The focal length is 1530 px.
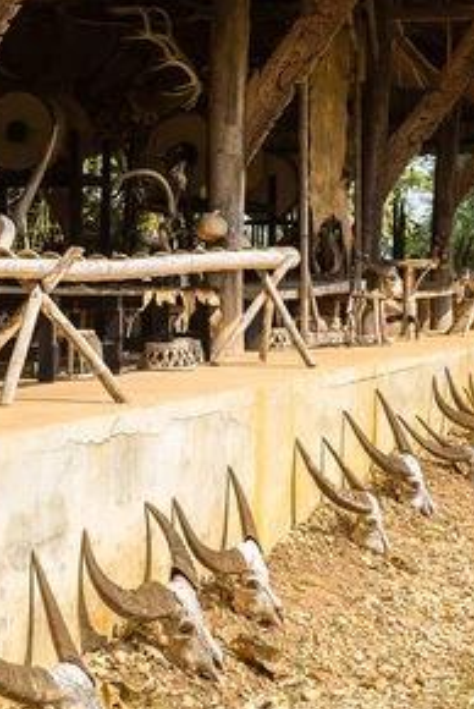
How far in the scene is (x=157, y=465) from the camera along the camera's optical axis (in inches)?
233

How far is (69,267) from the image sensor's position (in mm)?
5677

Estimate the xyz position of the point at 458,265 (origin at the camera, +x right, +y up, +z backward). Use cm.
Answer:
(258, 105, -1810)

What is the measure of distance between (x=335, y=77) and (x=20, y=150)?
8.83ft

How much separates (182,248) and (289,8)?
3510 millimetres

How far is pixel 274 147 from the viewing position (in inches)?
614

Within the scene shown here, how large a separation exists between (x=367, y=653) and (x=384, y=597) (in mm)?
837

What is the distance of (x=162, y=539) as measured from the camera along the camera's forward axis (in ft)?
19.4

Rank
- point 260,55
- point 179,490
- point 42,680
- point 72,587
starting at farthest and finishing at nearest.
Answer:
1. point 260,55
2. point 179,490
3. point 72,587
4. point 42,680

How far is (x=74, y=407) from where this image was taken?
5.60 meters

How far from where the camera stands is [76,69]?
1272cm

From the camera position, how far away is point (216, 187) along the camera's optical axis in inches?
358

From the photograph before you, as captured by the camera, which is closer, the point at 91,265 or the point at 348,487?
the point at 91,265

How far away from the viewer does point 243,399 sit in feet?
22.7

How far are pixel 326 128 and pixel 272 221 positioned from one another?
2.79 metres

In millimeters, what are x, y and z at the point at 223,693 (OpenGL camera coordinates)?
(-48, -1179, -5374)

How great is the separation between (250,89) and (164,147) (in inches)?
176

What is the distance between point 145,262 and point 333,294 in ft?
18.9

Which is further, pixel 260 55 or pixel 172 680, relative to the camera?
pixel 260 55

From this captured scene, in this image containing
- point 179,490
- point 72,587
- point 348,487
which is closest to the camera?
point 72,587

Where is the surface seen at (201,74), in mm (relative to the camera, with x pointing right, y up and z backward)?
(-316, 2501, -13639)

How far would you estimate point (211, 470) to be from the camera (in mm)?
6555

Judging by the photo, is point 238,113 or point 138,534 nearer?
point 138,534
